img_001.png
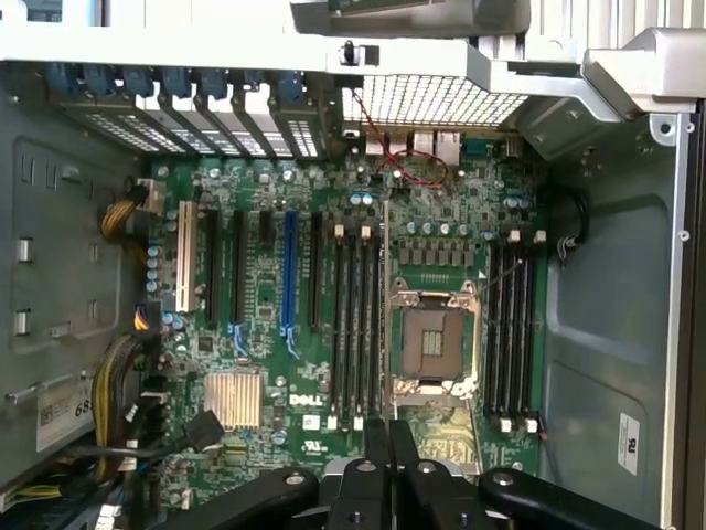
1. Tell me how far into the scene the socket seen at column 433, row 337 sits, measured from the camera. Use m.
0.350
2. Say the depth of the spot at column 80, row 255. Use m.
0.274
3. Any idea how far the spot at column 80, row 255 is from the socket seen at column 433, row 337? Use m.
0.257
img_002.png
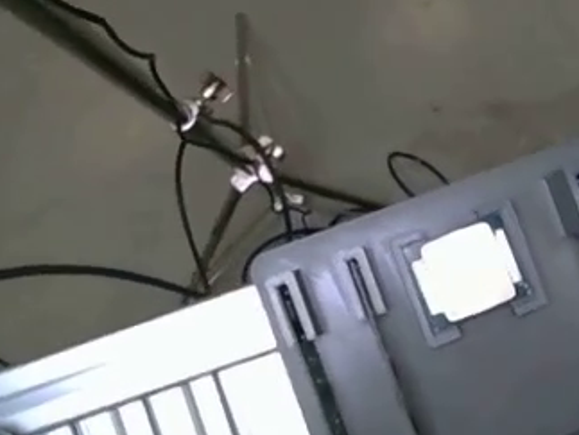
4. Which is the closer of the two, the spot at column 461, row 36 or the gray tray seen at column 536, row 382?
gray tray seen at column 536, row 382
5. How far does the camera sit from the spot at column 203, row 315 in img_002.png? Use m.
0.382
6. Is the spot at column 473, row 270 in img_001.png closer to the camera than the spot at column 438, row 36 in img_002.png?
yes
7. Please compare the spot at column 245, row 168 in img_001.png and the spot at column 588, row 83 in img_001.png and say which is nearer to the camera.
spot at column 588, row 83 in img_001.png
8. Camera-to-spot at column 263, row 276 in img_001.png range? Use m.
0.350
